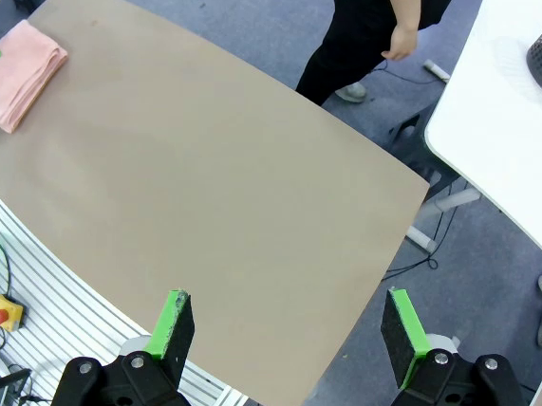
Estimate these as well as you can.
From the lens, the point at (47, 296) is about 74.3 centimetres away.
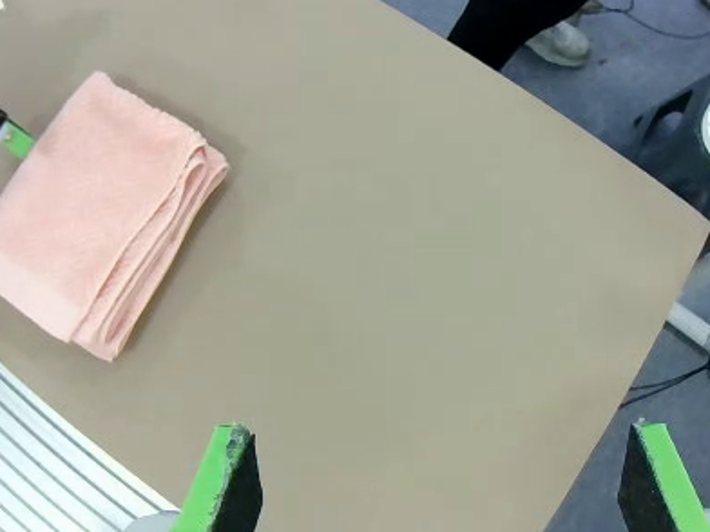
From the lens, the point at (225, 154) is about 71.1 centimetres away.
